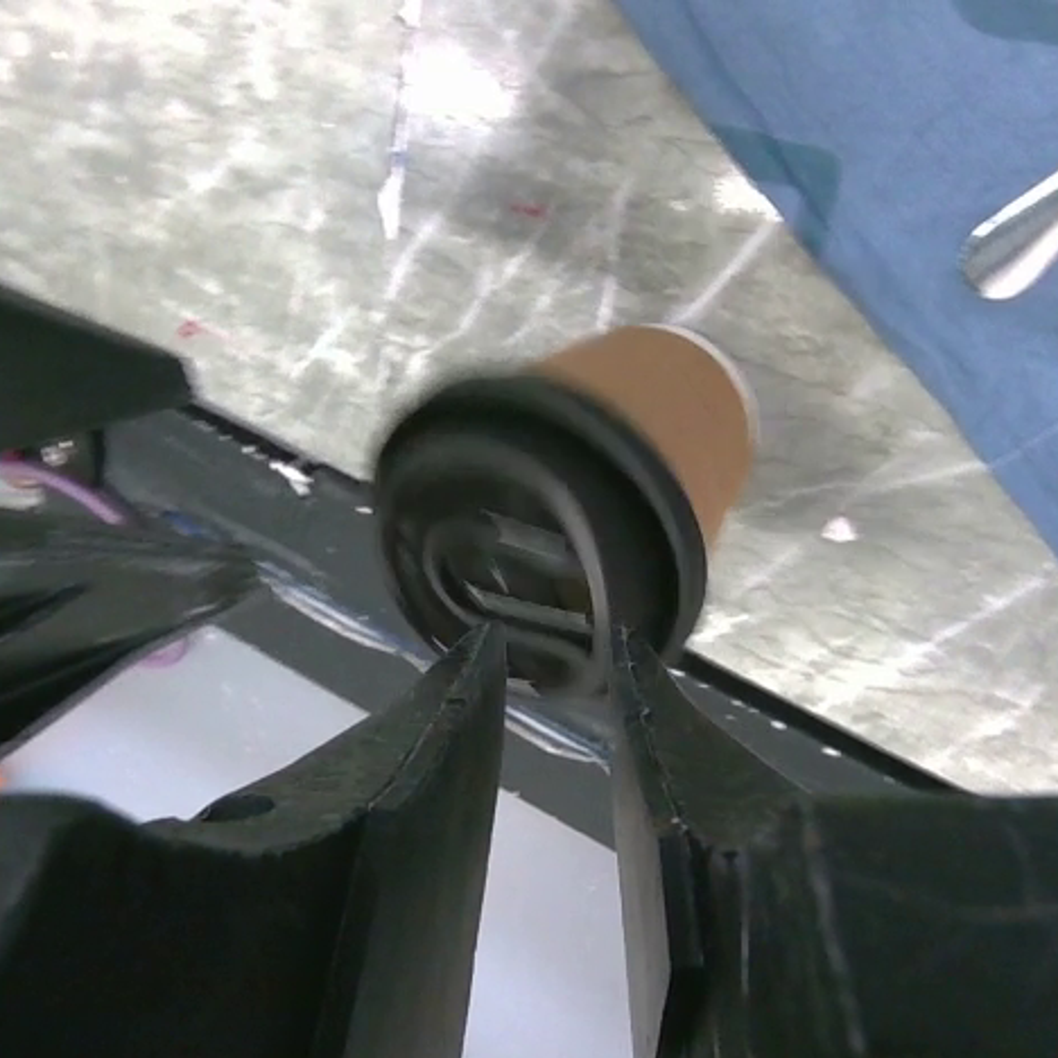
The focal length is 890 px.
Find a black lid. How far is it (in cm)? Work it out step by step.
Location: (534, 518)
Opposite edges: (379, 467), (701, 600)
Size in the image = √((701 - 379)² + (600 - 467)²) = 348 px
Physical size ≈ 8.0 cm
Depth = focal length · physical size / size in the image = 890 · 8.0 / 348 = 20.5 cm
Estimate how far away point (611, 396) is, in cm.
20.3
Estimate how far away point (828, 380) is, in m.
0.254
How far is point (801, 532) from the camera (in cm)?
28.2
